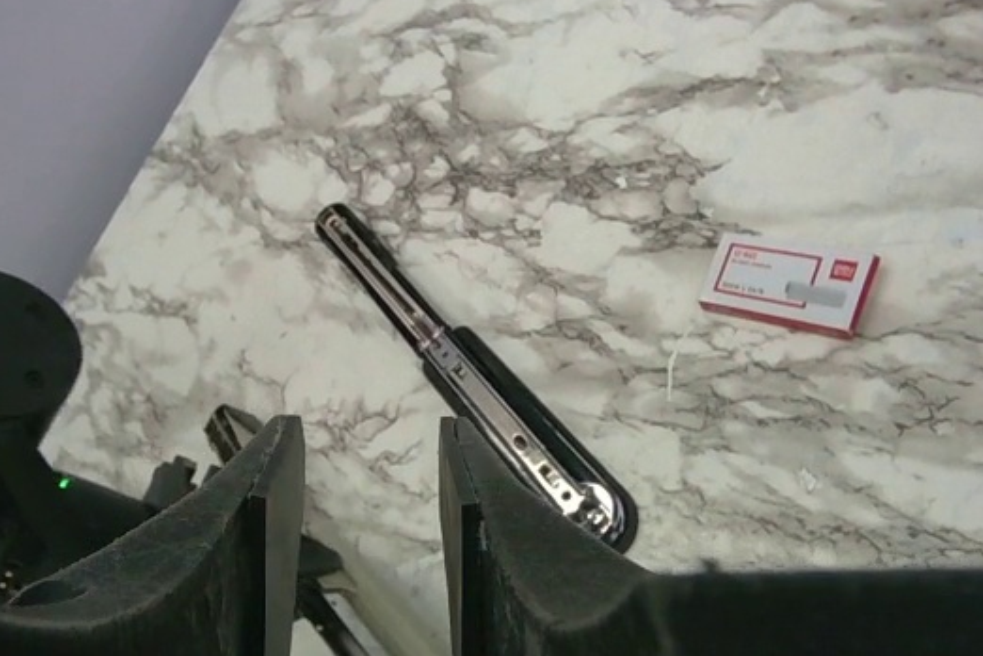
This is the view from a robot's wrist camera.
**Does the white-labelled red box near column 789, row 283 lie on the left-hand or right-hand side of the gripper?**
Easy: right.

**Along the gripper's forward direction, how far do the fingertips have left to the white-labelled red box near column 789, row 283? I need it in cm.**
Roughly 17.8 centimetres.

